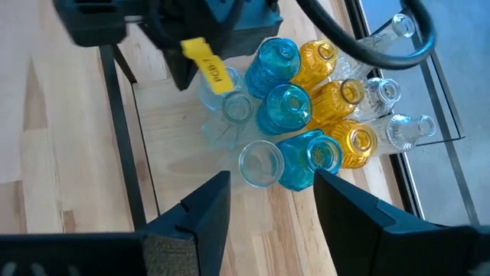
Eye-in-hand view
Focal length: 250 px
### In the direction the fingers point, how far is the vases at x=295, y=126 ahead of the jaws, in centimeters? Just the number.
22

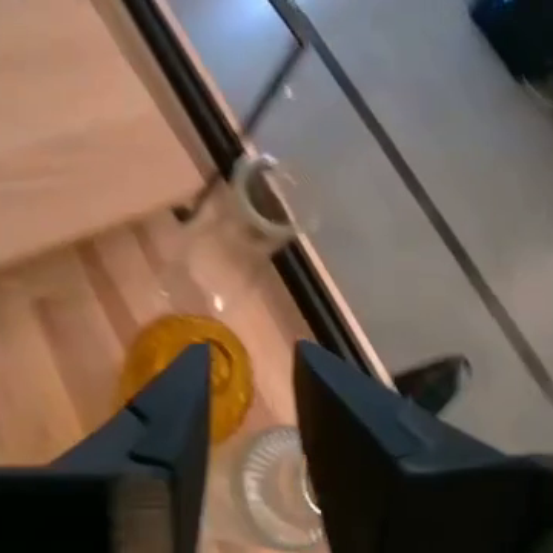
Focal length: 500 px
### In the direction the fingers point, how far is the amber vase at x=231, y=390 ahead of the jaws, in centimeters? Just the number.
12

